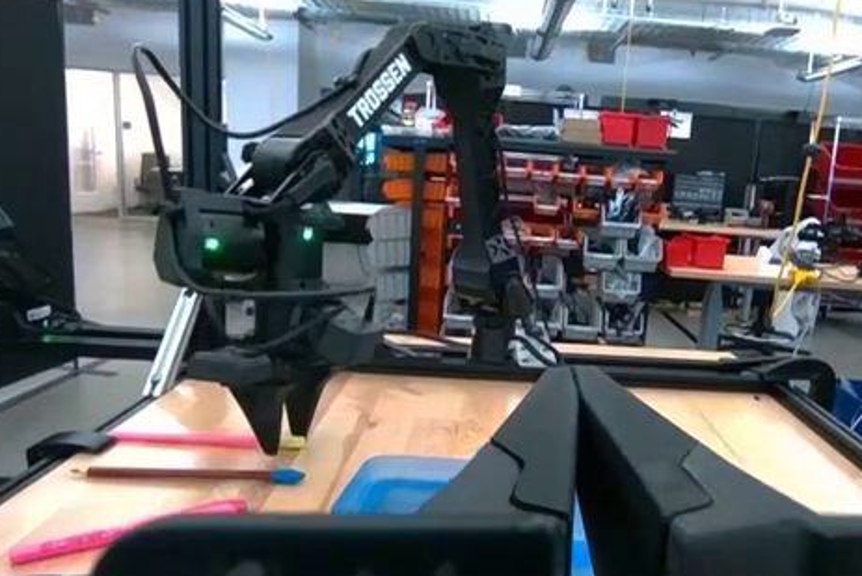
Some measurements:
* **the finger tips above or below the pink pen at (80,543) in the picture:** above
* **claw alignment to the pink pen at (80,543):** left 29 cm; down 24 cm
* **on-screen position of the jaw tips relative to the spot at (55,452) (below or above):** above
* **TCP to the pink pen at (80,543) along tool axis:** 21 cm
